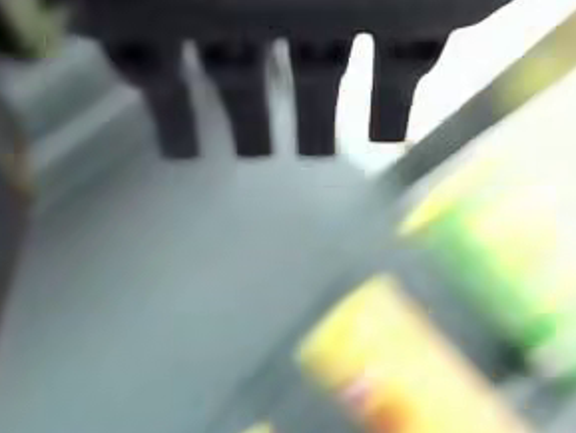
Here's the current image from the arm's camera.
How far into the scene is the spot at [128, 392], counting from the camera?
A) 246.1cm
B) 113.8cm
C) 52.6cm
C) 52.6cm
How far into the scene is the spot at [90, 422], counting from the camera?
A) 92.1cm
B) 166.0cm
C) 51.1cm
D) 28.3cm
C) 51.1cm
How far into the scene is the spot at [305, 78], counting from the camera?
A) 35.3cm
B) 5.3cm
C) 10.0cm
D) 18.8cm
C) 10.0cm
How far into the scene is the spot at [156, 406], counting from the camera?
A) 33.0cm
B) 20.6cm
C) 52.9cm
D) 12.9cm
C) 52.9cm
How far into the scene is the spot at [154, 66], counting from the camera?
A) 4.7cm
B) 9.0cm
B) 9.0cm
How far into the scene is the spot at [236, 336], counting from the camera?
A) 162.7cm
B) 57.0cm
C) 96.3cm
B) 57.0cm
